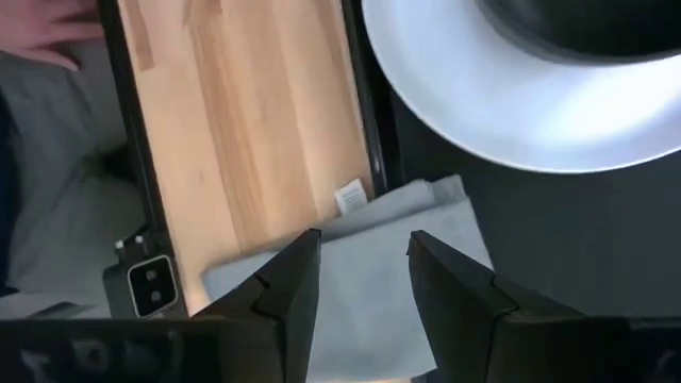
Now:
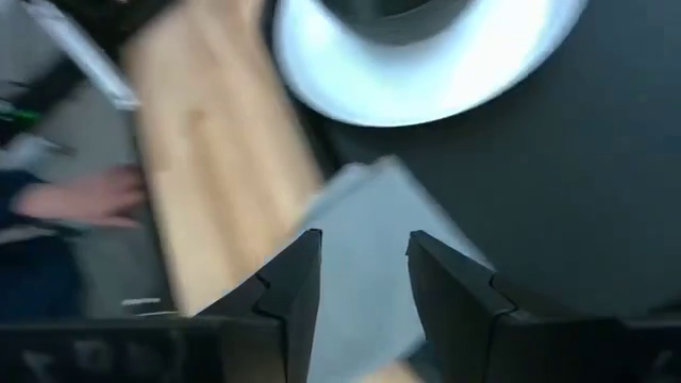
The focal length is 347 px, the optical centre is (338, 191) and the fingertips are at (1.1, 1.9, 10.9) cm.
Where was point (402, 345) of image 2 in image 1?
[417, 365]
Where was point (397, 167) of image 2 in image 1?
[459, 196]
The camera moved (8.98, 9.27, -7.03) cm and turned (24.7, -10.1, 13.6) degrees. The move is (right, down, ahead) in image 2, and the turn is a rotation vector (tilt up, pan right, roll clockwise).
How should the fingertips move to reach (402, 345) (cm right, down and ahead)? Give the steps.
Same point in image 1: (417, 365)
Lens distortion: small
With the camera's turn undone = (417, 365) rotated by (-24.7, 10.1, -13.6) degrees = (622, 604)
Parallax in y = 604 − 345 = 259 px
Pixels from centre = 604 − 191 = 413 px
Depth = (focal length × move down − pixels from centre × move ahead) ÷ parallax = (347 × 9.27 − 413 × (-7.03)) ÷ 259 = (3216.69 − (-2903.39)) ÷ 259 = 6120.08 ÷ 259 = 23.6 cm
Right of the camera = (x − centre x) × depth ÷ focal length = (402 − 338) × 23.6 ÷ 347 = 4.4 cm
Down from the camera = (y − centre y) × depth ÷ focal length = (345 − 191) × 23.6 ÷ 347 = 10.5 cm
Offset = (right, down, depth) − fingertips = (4.4, 10.5, 23.6) − (1.1, 1.9, 10.9) = (3.3, 8.6, 12.7) cm
Between the fingers? no
